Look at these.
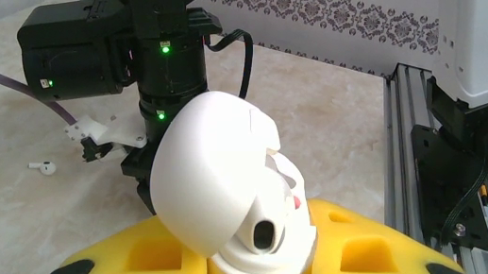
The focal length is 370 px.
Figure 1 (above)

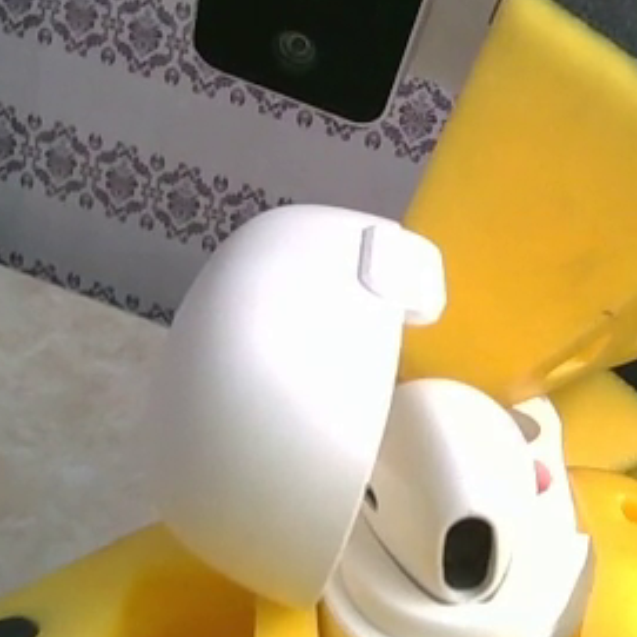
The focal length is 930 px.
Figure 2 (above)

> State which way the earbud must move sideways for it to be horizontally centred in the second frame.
Left
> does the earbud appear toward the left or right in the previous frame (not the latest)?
Left
